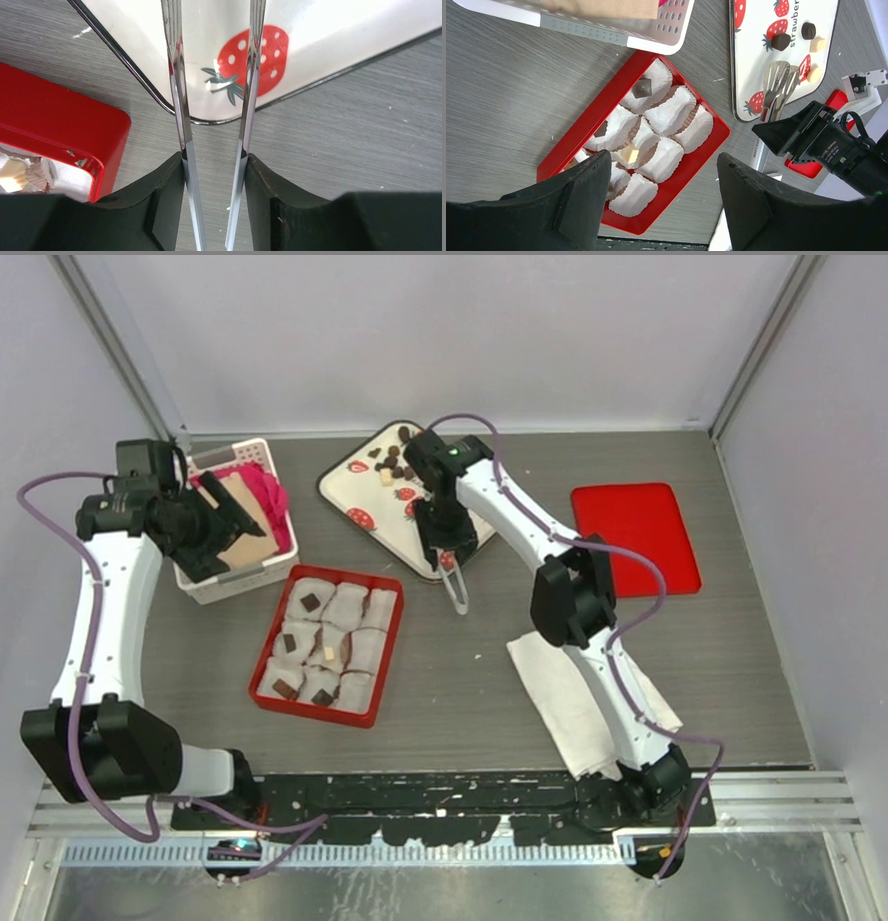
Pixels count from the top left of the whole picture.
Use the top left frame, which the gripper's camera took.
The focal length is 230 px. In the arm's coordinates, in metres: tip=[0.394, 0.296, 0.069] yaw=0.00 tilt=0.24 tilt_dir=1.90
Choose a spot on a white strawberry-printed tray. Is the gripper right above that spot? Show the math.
White strawberry-printed tray: at (323, 31)
Spot straight below the gripper: (218, 123)
Gap right in the picture ≈ 0.066 m
Gap up in the picture ≈ 0.068 m
Picture right, in the arm's axes = (cos(yaw), sin(yaw)) = (cos(0.00), sin(0.00)) = (1.000, 0.000)
Picture up, in the arm's axes = (-sin(yaw), cos(yaw)) = (0.000, 1.000)
Move = gap right × picture right + gap up × picture up = 0.066 × (1.000, 0.000) + 0.068 × (0.000, 1.000) = (0.066, 0.068) m
Target = tip + move = (0.394, 0.296) + (0.066, 0.068) = (0.460, 0.364) m
Distance to move = √(0.066² + 0.068²) = 0.095 m
Lined up (within 0.02 m)? 0.095 ≥ 0.02, so no
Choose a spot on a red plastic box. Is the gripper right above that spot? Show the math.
Red plastic box: at (62, 105)
Spot straight below the gripper: (218, 123)
Gap right in the picture ≈ -0.121 m
Gap up in the picture ≈ 0.015 m
Picture right, in the arm's axes = (cos(yaw), sin(yaw)) = (cos(0.00), sin(0.00)) = (1.000, 0.000)
Picture up, in the arm's axes = (-sin(yaw), cos(yaw)) = (0.000, 1.000)
Move = gap right × picture right + gap up × picture up = -0.121 × (1.000, 0.000) + 0.015 × (0.000, 1.000) = (-0.121, 0.015) m
Target = tip + move = (0.394, 0.296) + (-0.121, 0.015) = (0.273, 0.311) m
Distance to move = √((-0.121)² + 0.015²) = 0.122 m
Lined up (within 0.02 m)? 0.122 ≥ 0.02, so no
